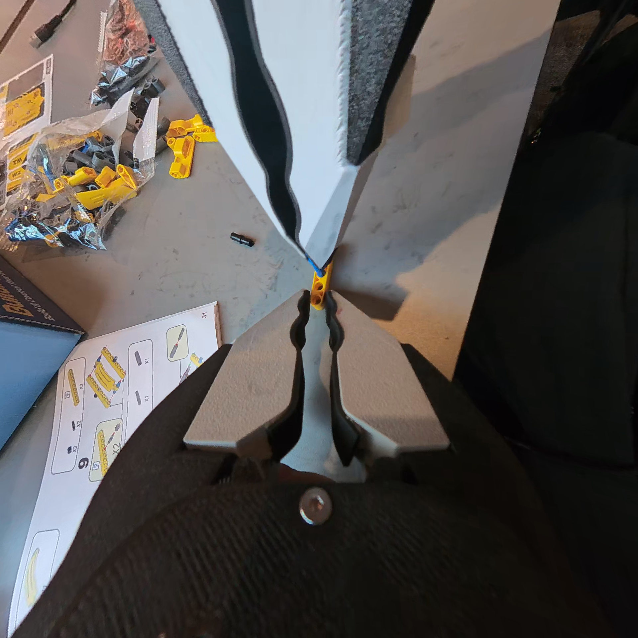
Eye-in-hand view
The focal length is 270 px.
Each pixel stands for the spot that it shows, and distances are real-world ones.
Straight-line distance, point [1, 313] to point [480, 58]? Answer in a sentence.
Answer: A string stretched from point [1, 313] to point [480, 58] would measure 12.6 inches.
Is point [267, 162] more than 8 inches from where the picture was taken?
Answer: nope
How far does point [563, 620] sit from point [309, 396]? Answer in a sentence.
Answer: The straight-line distance between point [309, 396] and point [563, 620] is 4.5 inches.
